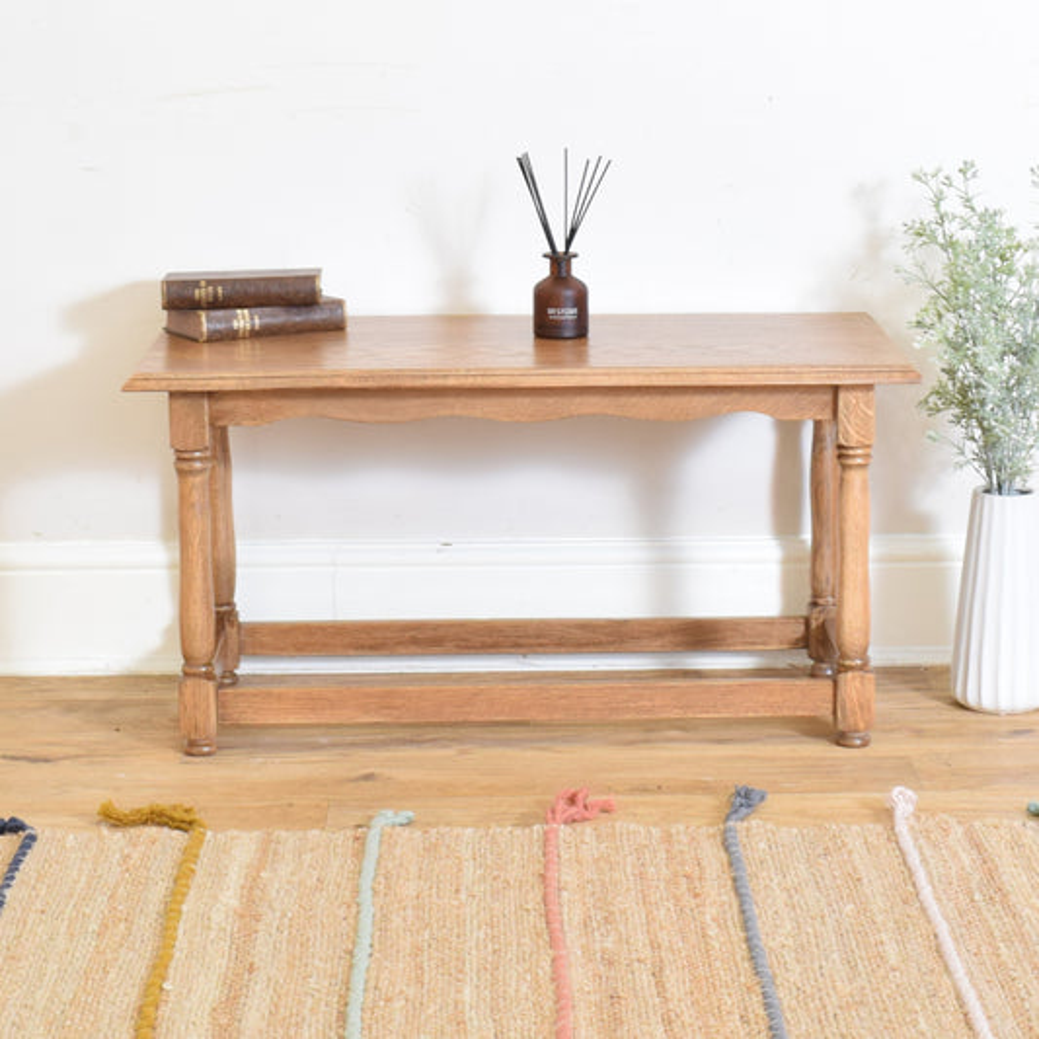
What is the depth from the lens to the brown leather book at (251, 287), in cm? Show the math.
Opposite edges: (160, 292), (321, 287)
True size across the line of sight ≈ 26.9 cm
Apparent size = sqrt((321 - 160)^2 + (292 - 287)^2) = 161 px
Focal length ≈ 1600 px
Depth = focal length * true size / apparent size = 1600 * 26.9 / 161 = 267.3 cm
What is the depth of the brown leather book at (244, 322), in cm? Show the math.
Opposite edges: (165, 328), (345, 312)
True size across the line of sight ≈ 30.3 cm
Apparent size = sqrt((345 - 165)^2 + (328 - 312)^2) = 181 px
Depth = focal length * true size / apparent size = 1600 * 30.3 / 181 = 267.8 cm
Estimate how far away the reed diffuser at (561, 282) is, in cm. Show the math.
Opposite edges: (565, 150), (565, 341)
True size across the line of sight ≈ 31.6 cm
Apparent size = 341 - 150 = 191 px
Depth = focal length * true size / apparent size = 1600 * 31.6 / 191 = 264.7 cm
